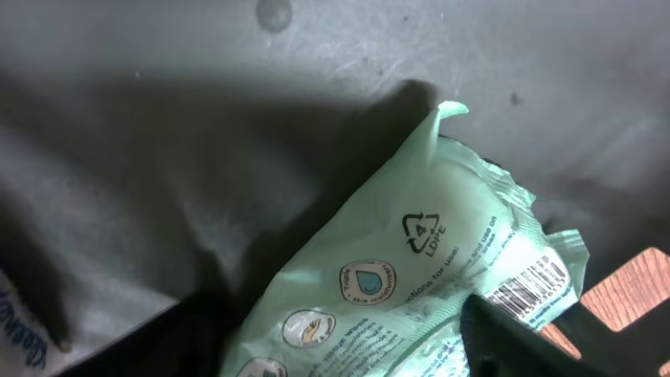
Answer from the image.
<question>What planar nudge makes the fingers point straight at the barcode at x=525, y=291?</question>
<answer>4.7 centimeters to the right, 1.4 centimeters up</answer>
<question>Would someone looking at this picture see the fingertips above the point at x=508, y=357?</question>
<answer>yes</answer>
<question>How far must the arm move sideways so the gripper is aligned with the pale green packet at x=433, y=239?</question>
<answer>2.2 centimeters to the right</answer>
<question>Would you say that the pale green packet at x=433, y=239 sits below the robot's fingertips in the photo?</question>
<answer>no</answer>
